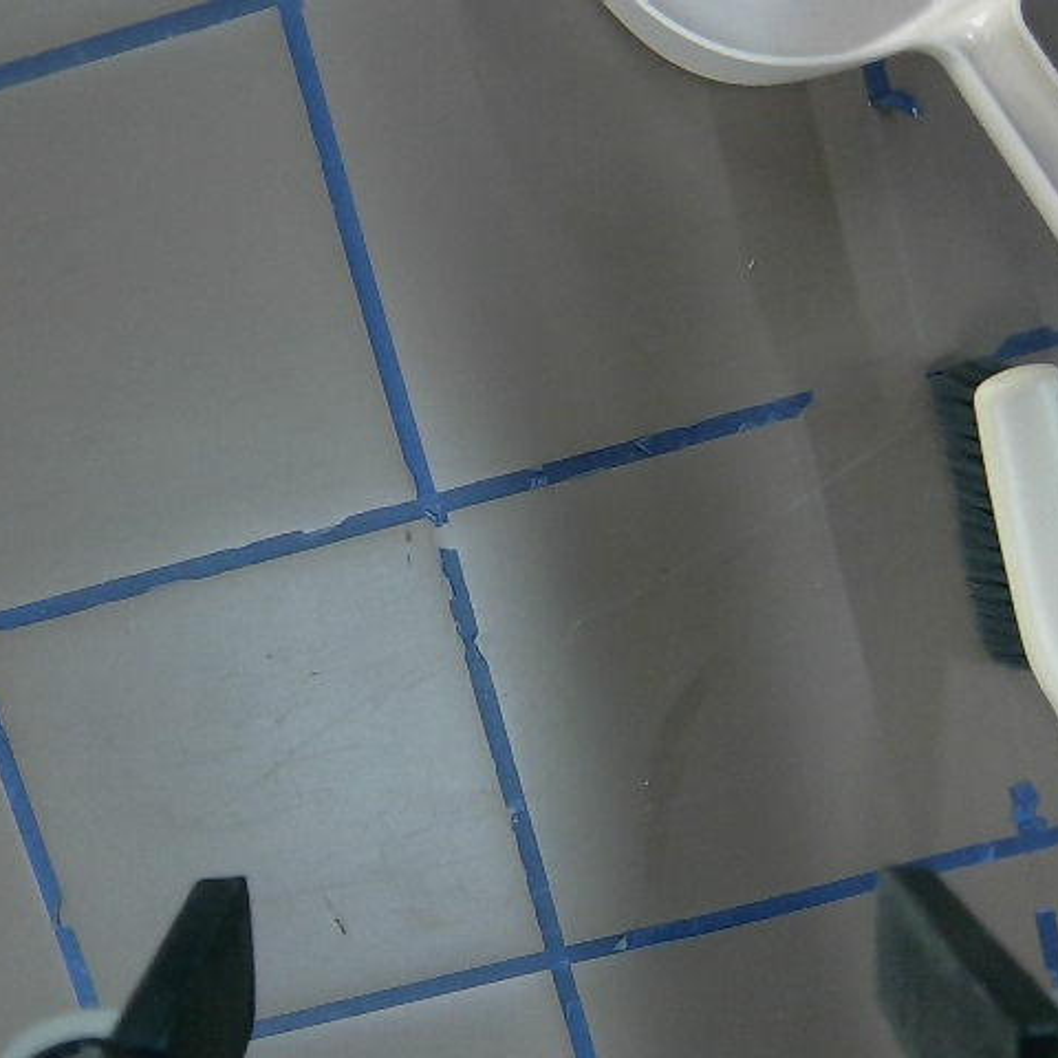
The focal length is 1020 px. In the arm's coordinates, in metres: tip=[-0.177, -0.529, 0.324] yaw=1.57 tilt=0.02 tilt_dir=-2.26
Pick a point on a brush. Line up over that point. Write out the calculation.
Brush: at (1008, 417)
Going straight down, the gripper lands at: (522, 585)
Error right in the image ≈ 0.199 m
Error up in the image ≈ 0.075 m
Image right, in the arm's axes = (cos(yaw), sin(yaw)) = (cos(1.57), sin(1.57)) = (0.001, 1.000)
Image up, in the arm's axes = (-sin(yaw), cos(yaw)) = (-1.000, 0.001)
Move = error right × image right + error up × image up = 0.199 × (0.001, 1.000) + 0.075 × (-1.000, 0.001) = (-0.075, 0.199) m
Goal = tip + move = (-0.177, -0.529) + (-0.075, 0.199) = (-0.252, -0.330) m
Length of the move = √((-0.075)² + 0.199²) = 0.213 m
Lined up to begin with (within 0.02 m)? 0.213 ≥ 0.02, so no
